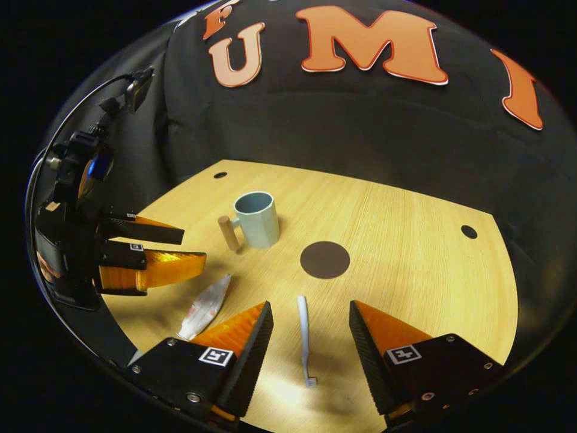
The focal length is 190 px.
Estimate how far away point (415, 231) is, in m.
0.36
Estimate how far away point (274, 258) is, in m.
0.33
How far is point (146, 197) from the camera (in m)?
0.69
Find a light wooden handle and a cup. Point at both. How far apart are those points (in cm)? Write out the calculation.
Light wooden handle: pixel (224, 221), depth ≈ 28.7 cm
Cup: pixel (256, 218), depth ≈ 29.8 cm
Difference across the image ≈ 5.1 cm
Depth difference = 29.8 - 28.7 = 1.1 cm
Total distance = √(difference across the image² + depth difference²) = √(5.1² + 1.1²) = 5.2 cm
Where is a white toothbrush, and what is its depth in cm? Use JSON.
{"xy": [302, 298], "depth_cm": 26.3}
